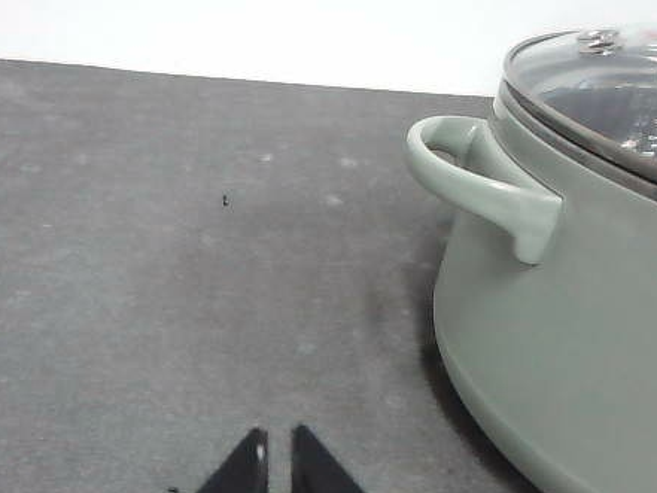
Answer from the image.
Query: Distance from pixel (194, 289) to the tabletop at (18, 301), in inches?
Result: That's roughly 3.6 in.
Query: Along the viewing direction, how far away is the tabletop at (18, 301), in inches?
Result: The tabletop at (18, 301) sits about 13.5 in away.
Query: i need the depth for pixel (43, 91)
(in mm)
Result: Around 631 mm.
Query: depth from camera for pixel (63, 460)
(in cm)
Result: I'd estimate 25.8 cm.
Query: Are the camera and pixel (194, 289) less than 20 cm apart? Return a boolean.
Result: False
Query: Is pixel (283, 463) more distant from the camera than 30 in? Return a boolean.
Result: False
